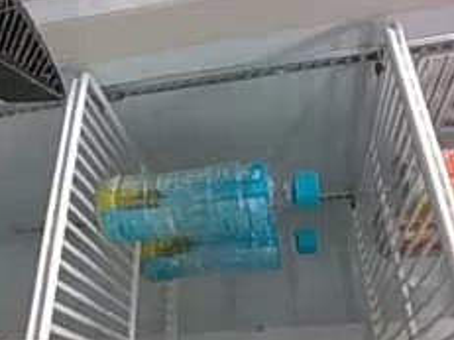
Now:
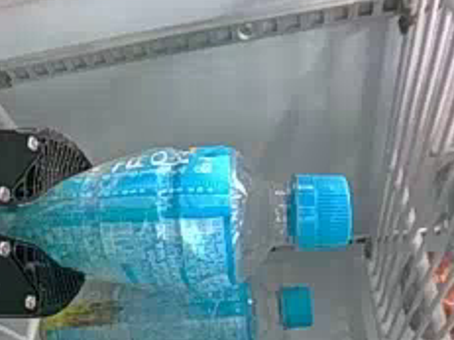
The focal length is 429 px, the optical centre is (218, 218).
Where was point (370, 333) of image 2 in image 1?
[353, 261]
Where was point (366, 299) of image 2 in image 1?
[351, 239]
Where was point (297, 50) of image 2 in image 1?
[312, 78]
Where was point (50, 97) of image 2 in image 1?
[147, 104]
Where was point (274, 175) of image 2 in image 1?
[289, 152]
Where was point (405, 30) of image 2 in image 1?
[379, 72]
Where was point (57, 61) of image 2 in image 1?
[157, 85]
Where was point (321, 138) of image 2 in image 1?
[323, 128]
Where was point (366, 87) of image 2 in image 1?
[354, 98]
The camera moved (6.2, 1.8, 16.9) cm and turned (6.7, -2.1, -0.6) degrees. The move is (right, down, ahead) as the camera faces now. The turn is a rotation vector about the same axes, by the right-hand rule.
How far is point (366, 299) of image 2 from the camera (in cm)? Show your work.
Same point in image 1: (351, 239)
Lens distortion: small
With the camera's turn undone = (351, 239) rotated by (-6.7, 2.1, 0.6) degrees = (370, 292)
Shift in y = 292 - 299 = -7 px, too small to triangulate
Estimated depth ~ 46.9 cm
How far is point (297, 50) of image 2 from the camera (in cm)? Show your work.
Same point in image 1: (312, 78)
Lens distortion: small
With the camera's turn undone = (312, 78) rotated by (-6.7, 2.1, 0.6) degrees = (327, 132)
Shift in y = 132 - 50 = 82 px
Pixels from centre = 132 - 218 = -86 px
Depth = (focal length * move down - pixels from centre * move ahead) / shift = (429 * 1.8 - (-86) * 16.9) / 82 = (772.2 - (-1453.4)) / 82 = 2225.6 / 82 = 27.1 cm
